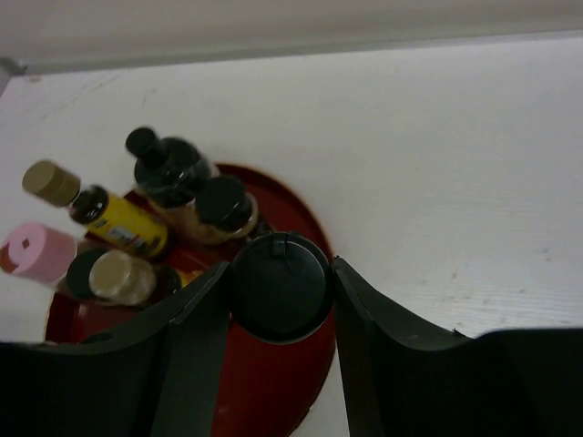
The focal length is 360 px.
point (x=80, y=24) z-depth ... 51.0 cm
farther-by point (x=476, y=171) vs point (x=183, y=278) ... 8.1 cm
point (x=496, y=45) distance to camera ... 39.2 cm
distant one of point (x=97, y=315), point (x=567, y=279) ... Point (x=97, y=315)
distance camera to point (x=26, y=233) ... 29.8 cm
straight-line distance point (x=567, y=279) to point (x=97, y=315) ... 44.3 cm
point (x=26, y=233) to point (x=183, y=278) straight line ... 15.2 cm
